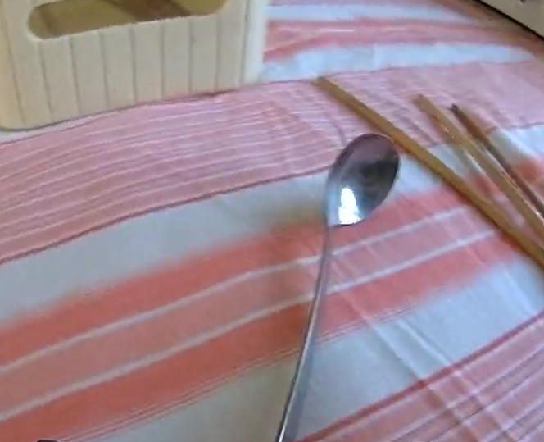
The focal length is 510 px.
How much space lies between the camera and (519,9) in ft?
1.534

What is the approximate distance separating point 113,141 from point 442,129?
0.596 ft

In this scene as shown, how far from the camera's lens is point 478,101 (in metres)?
0.319

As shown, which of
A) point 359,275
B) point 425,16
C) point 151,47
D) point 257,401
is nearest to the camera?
point 257,401

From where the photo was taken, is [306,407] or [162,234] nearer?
[306,407]

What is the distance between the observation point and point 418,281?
0.191m

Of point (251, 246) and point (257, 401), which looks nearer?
point (257, 401)

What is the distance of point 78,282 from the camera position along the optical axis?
0.554ft

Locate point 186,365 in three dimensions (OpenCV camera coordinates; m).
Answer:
(-0.027, 0.045, 0.151)

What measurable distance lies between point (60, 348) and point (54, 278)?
0.031m

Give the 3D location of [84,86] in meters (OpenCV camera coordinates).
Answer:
(-0.091, -0.070, 0.235)

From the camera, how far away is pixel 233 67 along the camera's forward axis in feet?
0.877

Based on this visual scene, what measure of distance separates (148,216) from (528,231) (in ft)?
0.587

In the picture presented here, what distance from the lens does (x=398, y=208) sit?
0.222m

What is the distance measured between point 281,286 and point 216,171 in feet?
0.223

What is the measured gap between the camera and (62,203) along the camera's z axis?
197 millimetres

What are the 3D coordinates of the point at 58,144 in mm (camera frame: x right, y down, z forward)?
(-99, -39, 223)

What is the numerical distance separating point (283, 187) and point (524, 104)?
0.226m

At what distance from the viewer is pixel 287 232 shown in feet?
0.660

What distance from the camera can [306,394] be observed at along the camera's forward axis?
0.149 meters

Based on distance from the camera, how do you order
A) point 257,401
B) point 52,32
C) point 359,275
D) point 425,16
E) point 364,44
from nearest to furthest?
1. point 257,401
2. point 359,275
3. point 52,32
4. point 364,44
5. point 425,16

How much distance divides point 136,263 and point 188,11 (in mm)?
134

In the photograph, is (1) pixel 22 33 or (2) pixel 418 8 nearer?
(1) pixel 22 33
